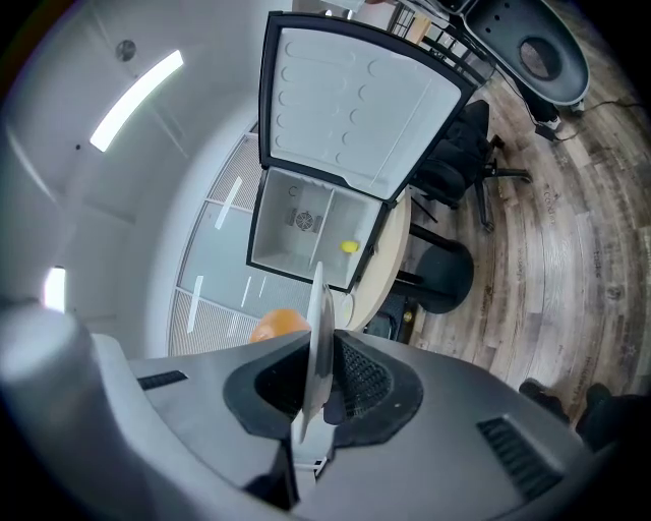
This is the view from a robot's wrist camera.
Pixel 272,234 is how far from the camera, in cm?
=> Estimated at 70.7 centimetres.
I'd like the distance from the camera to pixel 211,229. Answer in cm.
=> Estimated at 156.2 centimetres.
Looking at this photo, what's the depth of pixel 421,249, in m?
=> About 1.241 metres from the camera.
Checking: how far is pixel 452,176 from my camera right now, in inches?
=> I'd say 20.0 inches.
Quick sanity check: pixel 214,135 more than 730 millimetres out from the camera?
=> yep
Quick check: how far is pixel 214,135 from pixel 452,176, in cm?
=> The distance is about 295.9 centimetres.
